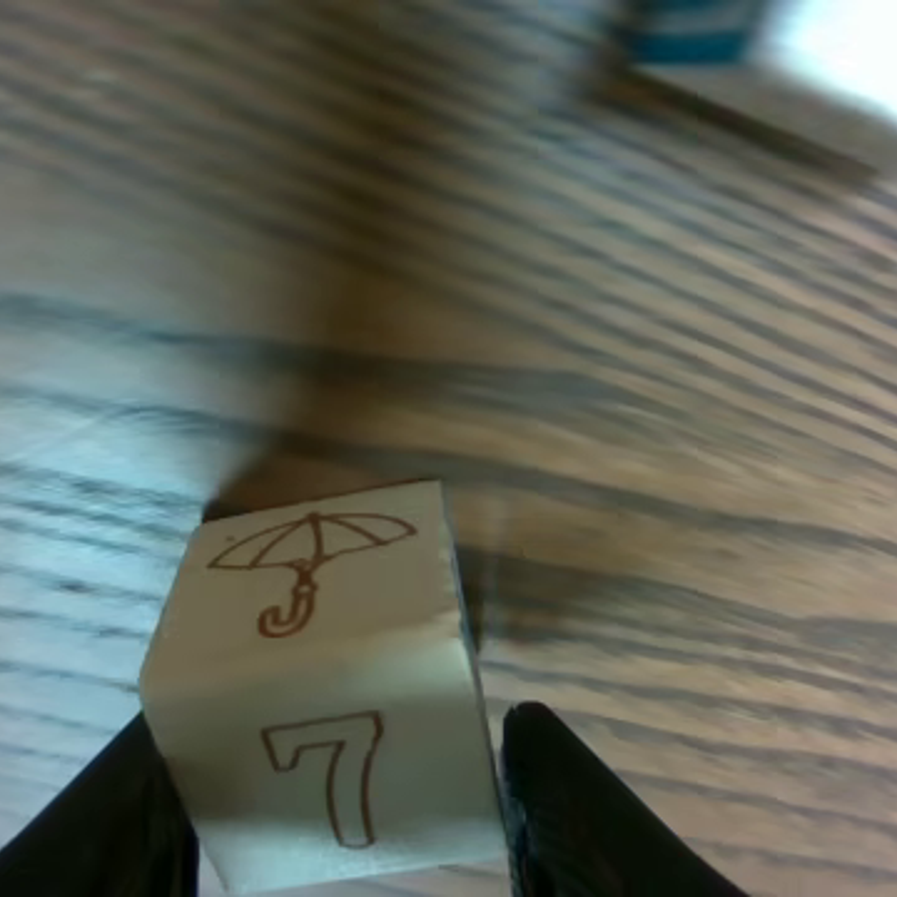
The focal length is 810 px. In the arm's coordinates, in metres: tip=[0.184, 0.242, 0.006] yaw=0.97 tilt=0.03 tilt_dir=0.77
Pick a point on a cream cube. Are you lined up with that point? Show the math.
Cream cube: pixel (325, 671)
Spot straight below the gripper: (370, 742)
Gap right in the image ≈ -0.004 m
Gap up in the image ≈ 0.022 m
Image right, in the arm's axes = (cos(yaw), sin(yaw)) = (cos(0.97), sin(0.97)) = (0.565, 0.825)
Image up, in the arm's axes = (-sin(yaw), cos(yaw)) = (-0.825, 0.565)
Move = gap right × image right + gap up × image up = -0.004 × (0.565, 0.825) + 0.022 × (-0.825, 0.565) = (-0.020, 0.009) m
New position = tip + move = (0.184, 0.242) + (-0.020, 0.009) = (0.164, 0.251) m
Length of the move = √((-0.020)² + 0.009²) = 0.022 m
Lined up (within 0.02 m)? 0.022 ≥ 0.02, so no
